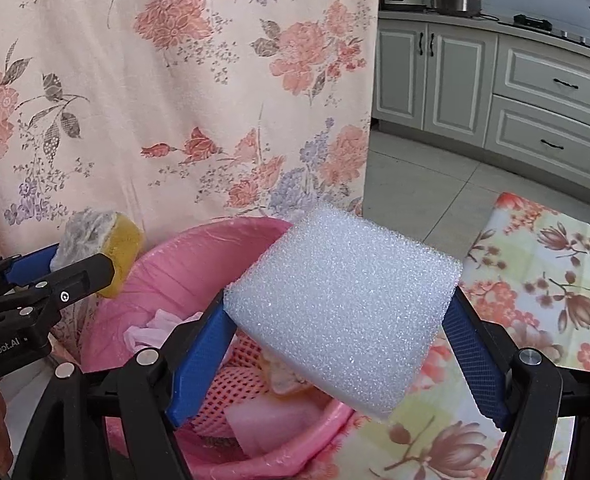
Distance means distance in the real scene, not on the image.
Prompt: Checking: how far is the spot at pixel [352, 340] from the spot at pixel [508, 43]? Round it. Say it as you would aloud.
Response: One hundred fifty-nine centimetres.

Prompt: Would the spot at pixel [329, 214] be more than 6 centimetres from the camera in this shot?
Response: Yes.

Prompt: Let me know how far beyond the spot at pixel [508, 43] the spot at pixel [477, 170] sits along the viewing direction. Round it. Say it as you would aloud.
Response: Forty-five centimetres.

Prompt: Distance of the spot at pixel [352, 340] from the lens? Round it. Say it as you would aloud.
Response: Nine centimetres.

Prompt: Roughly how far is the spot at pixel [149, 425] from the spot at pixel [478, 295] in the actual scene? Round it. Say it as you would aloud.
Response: Thirty-one centimetres.

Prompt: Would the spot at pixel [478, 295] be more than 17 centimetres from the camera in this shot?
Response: Yes.

